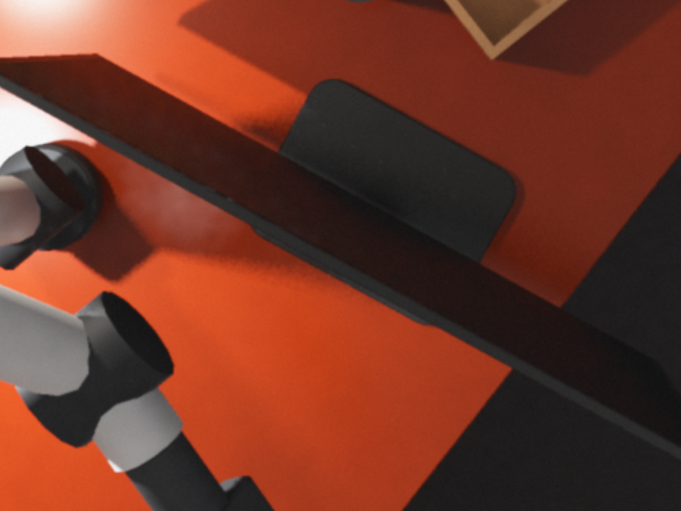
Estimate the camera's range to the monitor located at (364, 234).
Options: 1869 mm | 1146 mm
1146 mm
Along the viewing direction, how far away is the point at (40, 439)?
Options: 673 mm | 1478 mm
1478 mm
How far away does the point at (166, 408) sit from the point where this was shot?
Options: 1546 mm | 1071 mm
1071 mm
